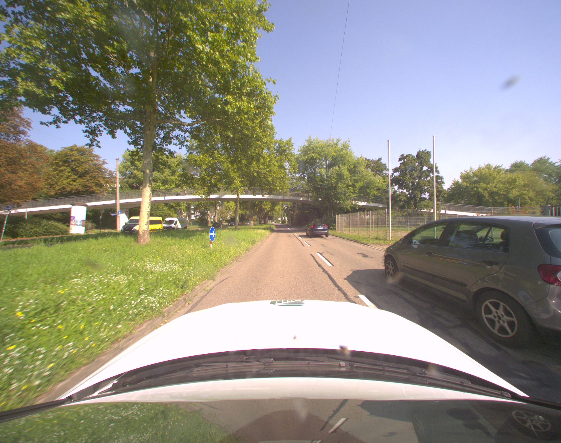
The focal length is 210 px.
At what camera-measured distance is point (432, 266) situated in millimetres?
3706

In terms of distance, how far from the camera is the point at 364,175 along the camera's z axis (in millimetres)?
25987

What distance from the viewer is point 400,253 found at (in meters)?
4.60

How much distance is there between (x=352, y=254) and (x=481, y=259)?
689 cm

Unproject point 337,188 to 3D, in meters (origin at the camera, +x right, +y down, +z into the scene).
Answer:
(6.63, -3.91, 26.25)

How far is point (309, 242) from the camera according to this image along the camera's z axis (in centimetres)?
1521

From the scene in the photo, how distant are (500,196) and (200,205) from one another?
7215 cm

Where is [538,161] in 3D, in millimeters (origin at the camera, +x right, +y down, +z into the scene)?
(76210, -17463, 62862)

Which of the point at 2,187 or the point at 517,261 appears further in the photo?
the point at 2,187

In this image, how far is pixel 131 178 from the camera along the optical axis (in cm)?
4639

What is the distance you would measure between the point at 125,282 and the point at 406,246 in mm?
5807

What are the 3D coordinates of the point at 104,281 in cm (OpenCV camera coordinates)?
(-337, 114, 394)

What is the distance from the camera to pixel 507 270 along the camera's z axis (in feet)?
8.08

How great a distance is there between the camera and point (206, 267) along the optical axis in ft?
18.7

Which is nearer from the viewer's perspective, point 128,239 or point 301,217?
point 128,239

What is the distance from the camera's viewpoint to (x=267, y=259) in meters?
8.93

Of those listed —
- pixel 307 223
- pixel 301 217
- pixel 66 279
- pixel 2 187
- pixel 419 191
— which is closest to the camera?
pixel 66 279

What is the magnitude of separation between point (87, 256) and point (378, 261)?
9.89 m

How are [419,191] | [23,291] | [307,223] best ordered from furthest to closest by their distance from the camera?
[307,223] > [419,191] > [23,291]

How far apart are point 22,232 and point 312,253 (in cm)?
2877

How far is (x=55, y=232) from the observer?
76.8 ft

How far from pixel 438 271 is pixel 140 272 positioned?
19.8ft

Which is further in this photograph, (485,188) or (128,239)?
(485,188)
